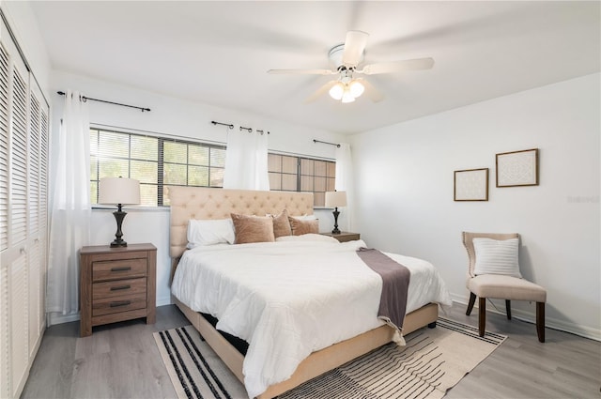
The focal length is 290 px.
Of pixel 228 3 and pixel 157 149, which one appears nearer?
pixel 228 3

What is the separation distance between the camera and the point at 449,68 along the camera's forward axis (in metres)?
2.75

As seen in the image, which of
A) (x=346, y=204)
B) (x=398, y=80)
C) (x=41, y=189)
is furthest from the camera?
(x=346, y=204)

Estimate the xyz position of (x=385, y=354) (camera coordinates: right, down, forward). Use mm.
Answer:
(702, 1281, 2432)

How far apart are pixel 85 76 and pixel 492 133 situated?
4618mm

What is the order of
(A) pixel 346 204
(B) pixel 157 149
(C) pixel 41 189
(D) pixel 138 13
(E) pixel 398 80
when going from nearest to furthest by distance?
(D) pixel 138 13 → (C) pixel 41 189 → (E) pixel 398 80 → (B) pixel 157 149 → (A) pixel 346 204

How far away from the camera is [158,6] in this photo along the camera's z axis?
1949 millimetres

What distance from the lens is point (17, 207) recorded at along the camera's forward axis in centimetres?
174

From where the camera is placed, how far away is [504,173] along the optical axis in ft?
11.3

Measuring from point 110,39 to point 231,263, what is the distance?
6.75 ft

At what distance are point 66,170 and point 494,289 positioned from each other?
4.34 metres

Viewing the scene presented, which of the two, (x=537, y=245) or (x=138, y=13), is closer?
(x=138, y=13)

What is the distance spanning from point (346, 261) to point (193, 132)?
2530 millimetres

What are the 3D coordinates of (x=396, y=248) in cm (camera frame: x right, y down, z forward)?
(150, 76, 459)

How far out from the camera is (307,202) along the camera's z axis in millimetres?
4688

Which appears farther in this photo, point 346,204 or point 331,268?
point 346,204

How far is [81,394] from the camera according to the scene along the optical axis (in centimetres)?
184

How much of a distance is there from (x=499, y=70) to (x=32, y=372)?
4.54m

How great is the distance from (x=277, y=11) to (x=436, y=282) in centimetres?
264

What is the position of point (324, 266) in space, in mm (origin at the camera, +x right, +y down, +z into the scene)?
(209, 582, 2566)

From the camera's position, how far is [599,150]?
282 cm

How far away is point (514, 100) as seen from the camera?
11.1 ft

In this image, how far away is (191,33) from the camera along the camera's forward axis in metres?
2.25
